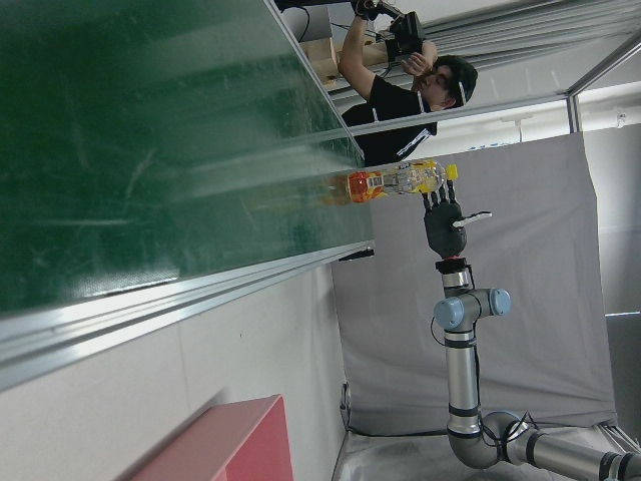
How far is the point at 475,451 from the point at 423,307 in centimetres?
57.4

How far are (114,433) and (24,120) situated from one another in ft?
1.359

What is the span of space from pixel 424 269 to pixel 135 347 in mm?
1303

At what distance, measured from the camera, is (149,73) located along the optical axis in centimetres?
20.6

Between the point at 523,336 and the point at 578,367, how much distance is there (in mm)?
208

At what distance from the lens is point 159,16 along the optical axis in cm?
22.3

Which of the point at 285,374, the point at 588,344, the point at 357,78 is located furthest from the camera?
the point at 357,78

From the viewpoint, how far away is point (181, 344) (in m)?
0.611

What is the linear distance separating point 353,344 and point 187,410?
1.200 meters

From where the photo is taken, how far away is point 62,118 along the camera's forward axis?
14.9 centimetres

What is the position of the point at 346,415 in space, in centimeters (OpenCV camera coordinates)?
(8.4, 61.8, 162.8)

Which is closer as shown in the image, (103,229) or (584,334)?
(103,229)

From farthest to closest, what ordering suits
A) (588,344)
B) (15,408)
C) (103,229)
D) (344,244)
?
(588,344) > (344,244) > (15,408) > (103,229)

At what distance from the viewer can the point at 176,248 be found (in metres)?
0.213

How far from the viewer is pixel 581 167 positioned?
1571mm

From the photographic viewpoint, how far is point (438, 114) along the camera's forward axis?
65.50 inches

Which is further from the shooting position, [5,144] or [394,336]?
[394,336]

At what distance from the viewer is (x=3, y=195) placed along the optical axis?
0.410ft

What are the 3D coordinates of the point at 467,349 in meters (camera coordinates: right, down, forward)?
(0.375, 0.283, 1.196)

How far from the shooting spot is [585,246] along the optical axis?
1.582 metres

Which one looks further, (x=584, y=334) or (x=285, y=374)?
(x=584, y=334)

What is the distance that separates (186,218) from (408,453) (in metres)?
1.505

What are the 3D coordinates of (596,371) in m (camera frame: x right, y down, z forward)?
(0.944, 0.452, 1.586)
